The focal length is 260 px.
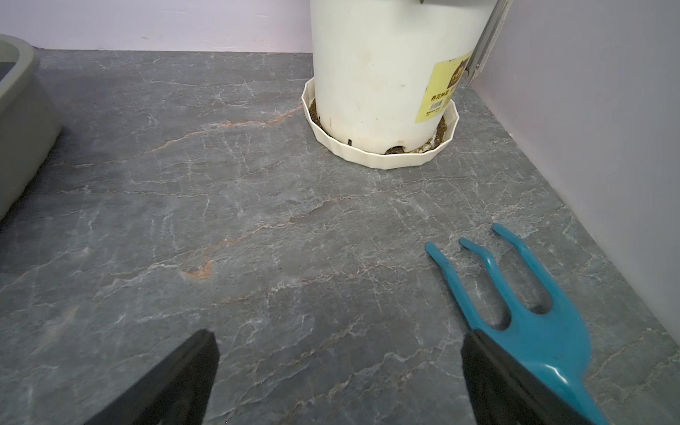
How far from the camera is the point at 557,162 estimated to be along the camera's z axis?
305 mm

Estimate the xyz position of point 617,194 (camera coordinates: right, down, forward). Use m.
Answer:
(0.265, -0.017, 0.250)

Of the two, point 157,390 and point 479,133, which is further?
point 479,133

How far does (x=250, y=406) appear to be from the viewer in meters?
0.135

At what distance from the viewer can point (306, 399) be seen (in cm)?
13.9

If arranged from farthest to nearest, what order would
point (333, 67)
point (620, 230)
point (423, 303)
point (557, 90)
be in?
point (557, 90), point (620, 230), point (333, 67), point (423, 303)

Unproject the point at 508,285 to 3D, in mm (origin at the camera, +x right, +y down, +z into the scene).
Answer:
(112, 45, 175)

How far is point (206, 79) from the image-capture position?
30.0 cm

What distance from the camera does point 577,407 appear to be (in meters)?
0.141

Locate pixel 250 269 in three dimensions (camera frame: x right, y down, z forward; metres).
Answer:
(-0.060, 0.036, 0.175)

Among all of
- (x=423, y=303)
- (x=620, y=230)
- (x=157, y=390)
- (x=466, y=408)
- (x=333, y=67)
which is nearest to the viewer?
(x=157, y=390)

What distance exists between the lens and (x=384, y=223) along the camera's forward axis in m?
0.206

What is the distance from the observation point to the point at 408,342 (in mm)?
159

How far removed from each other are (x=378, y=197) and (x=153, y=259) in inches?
6.72

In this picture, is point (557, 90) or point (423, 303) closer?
point (423, 303)

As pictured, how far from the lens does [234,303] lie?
0.163 meters

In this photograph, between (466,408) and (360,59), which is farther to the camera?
(360,59)

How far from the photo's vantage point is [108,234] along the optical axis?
181 mm

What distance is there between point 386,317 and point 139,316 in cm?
14.9

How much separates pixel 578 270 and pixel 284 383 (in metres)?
0.220

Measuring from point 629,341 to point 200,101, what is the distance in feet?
1.313

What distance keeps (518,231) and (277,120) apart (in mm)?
242

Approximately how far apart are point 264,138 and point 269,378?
0.621 ft
